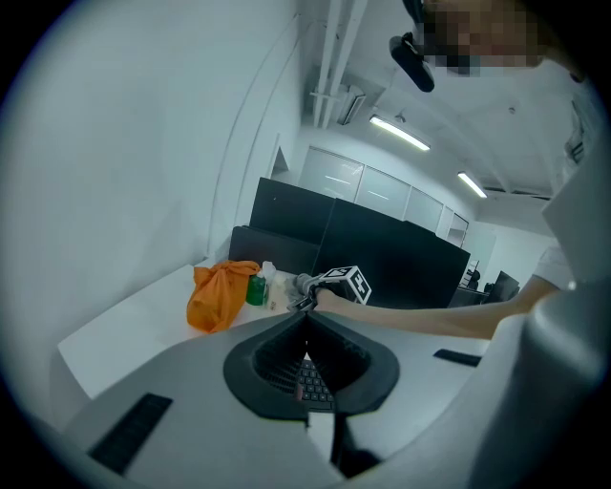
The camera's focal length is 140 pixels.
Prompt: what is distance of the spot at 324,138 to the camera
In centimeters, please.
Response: About 244.8 cm

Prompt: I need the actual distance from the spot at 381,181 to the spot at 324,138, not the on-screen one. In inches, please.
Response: About 56.7 in

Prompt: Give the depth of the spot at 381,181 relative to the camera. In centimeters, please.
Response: About 263.8 cm

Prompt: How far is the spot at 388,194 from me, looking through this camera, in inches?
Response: About 106.0 in

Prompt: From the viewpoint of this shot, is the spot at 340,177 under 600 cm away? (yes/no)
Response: Yes

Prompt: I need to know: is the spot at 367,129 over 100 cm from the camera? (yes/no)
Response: Yes

